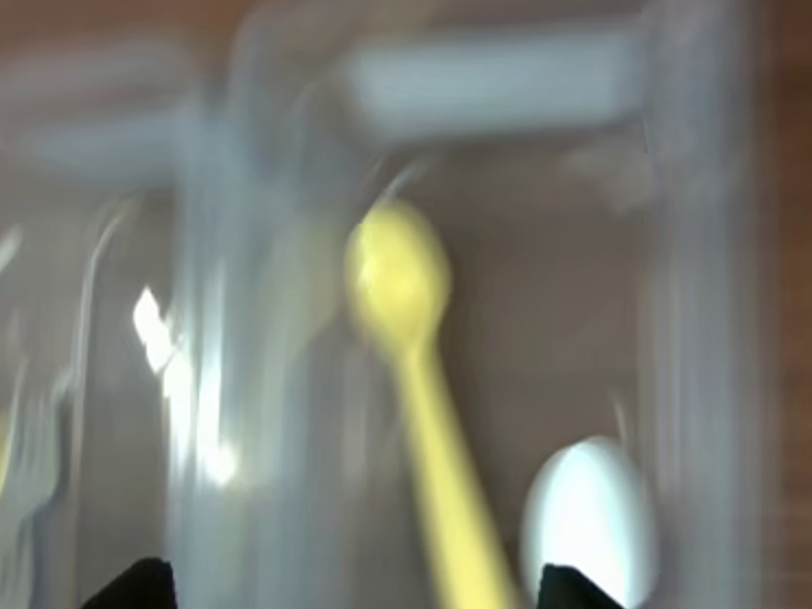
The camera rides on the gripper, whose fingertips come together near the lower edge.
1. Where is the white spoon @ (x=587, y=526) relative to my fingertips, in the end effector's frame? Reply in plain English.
Go 3.0 inches right, 3.3 inches down and 4.6 inches forward.
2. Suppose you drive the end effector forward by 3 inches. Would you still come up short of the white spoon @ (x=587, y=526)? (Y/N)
Y
